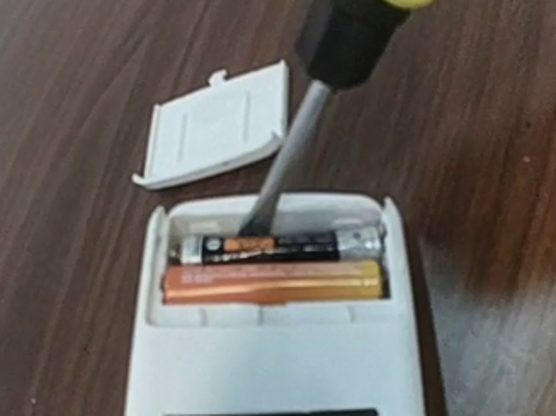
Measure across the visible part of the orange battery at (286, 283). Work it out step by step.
Real span ≈ 4.2 cm
Edges: (163, 287), (381, 280)
Span in the image = √((381 - 163)² + (287 - 280)²) = 218 px
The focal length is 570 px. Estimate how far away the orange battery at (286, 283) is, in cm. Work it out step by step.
Distance = focal length × real span / span in the image = 570 × 4.2 / 218 = 11.0 cm
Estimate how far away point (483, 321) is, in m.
0.112
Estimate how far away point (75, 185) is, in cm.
19.7
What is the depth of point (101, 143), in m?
0.197
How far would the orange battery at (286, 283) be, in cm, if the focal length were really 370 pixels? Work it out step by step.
Distance = focal length × real span / span in the image = 370 × 4.2 / 218 = 7.1 cm
